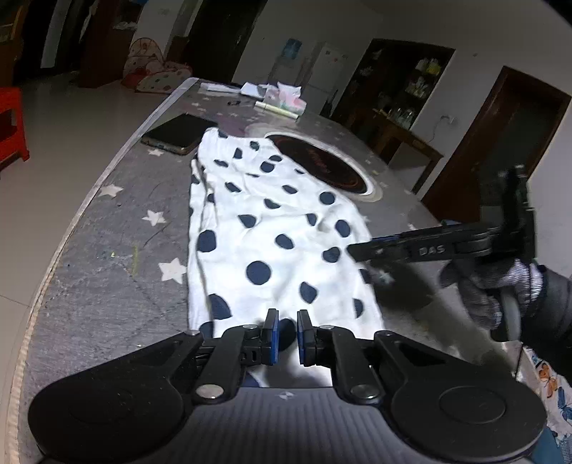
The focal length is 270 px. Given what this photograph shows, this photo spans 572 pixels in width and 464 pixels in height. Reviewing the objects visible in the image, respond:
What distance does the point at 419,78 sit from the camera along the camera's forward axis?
265.0cm

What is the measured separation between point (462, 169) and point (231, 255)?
2.713 metres

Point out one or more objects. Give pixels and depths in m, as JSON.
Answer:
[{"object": "dark tablet", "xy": [178, 134], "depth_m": 0.357}]

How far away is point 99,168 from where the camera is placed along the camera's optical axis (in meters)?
1.239

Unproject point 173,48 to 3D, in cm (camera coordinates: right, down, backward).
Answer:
(-175.9, -311.3, -291.8)

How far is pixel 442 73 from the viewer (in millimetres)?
2219

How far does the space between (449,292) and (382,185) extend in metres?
0.338

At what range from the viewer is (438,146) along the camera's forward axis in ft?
7.651

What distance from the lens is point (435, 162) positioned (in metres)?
2.326

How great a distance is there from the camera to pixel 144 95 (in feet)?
7.936

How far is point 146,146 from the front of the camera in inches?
12.26

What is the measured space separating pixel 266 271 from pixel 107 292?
0.122 m

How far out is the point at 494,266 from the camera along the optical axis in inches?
6.98

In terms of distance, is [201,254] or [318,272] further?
[318,272]

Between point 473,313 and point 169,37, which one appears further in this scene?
point 169,37

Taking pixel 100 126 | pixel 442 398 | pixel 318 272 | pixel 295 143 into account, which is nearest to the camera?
pixel 442 398

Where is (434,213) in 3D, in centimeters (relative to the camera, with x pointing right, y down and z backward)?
(152.1, -38.7, -244.9)

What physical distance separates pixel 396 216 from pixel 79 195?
141.4 cm
